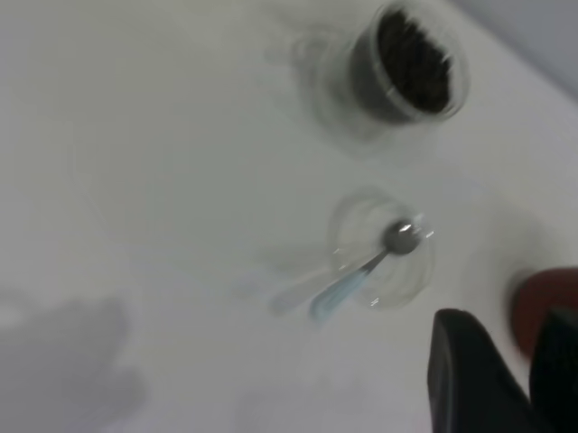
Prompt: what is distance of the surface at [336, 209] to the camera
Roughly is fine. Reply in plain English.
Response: It's roughly 395 millimetres from the lens.

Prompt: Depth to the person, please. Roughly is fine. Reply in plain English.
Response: I'd need a view that shows the person, and this one doesn't.

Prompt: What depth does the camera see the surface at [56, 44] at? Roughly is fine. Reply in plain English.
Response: Looks like 318 millimetres.

